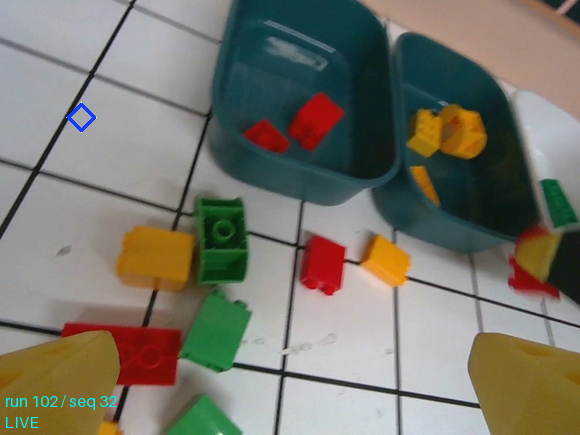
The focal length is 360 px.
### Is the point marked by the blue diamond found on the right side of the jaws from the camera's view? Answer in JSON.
{"value": false}

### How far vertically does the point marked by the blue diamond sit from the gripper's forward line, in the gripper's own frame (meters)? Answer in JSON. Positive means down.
{"down_m": -0.02}

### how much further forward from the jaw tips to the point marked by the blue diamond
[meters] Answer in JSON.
{"value_m": 0.21}

